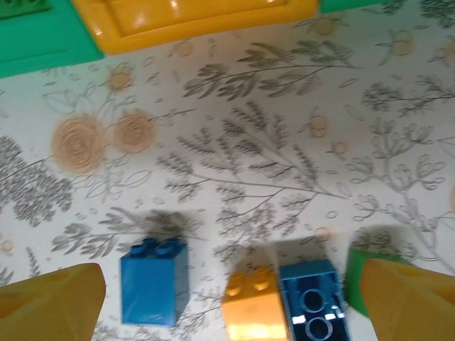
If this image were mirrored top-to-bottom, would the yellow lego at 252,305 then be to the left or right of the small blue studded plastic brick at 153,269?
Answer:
right
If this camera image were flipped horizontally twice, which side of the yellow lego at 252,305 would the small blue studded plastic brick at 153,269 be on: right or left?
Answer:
left
